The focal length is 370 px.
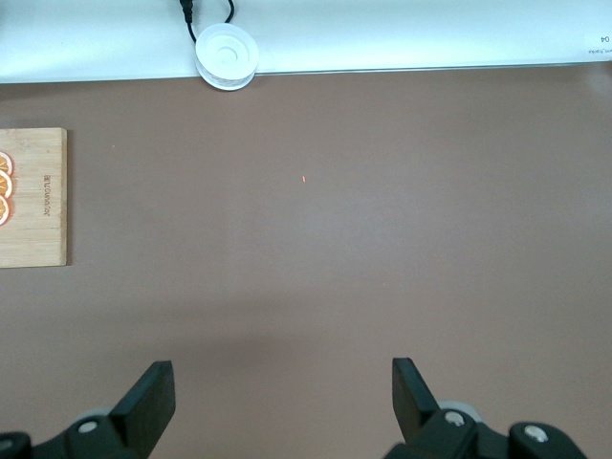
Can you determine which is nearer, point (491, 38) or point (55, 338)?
point (55, 338)

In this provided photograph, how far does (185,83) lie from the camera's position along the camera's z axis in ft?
2.177

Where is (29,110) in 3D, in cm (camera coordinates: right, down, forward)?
(-49.8, -21.5, 65.3)

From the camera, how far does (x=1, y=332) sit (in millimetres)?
625

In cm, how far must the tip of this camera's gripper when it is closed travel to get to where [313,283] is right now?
48.1

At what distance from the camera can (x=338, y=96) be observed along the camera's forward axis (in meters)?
0.668

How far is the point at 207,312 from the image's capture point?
0.636m

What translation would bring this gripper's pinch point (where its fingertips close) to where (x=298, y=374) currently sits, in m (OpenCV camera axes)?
(-0.006, 0.186, 0.468)

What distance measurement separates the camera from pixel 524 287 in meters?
0.651

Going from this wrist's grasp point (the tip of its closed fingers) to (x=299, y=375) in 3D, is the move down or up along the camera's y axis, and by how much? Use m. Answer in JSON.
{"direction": "down", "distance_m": 0.187}

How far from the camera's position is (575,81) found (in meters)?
0.680

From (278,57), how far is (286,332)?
0.491 meters

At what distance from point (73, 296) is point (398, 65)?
70.7cm

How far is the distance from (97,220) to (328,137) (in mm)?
432

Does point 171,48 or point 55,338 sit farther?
point 171,48

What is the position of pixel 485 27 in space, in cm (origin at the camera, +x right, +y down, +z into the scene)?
(32.9, -37.9, 68.1)

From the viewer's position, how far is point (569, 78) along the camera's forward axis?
0.680m

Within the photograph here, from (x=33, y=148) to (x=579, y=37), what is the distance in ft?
3.286

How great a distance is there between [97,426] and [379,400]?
1.991 feet

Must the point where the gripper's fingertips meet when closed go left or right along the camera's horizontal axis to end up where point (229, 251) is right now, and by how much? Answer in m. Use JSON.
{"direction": "left", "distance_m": 0.127}

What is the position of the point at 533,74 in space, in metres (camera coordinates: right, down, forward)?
(0.417, -0.291, 0.679)

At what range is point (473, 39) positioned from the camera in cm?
68.0

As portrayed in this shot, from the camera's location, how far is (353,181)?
65.8cm

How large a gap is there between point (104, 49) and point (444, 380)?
0.843m
